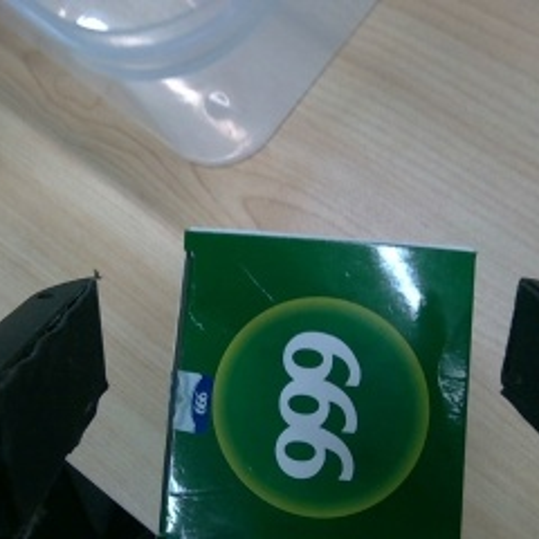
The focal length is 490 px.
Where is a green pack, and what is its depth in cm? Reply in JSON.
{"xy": [317, 421], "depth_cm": 11.9}
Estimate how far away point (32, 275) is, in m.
0.214
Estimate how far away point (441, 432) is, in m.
0.117
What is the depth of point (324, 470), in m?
0.117
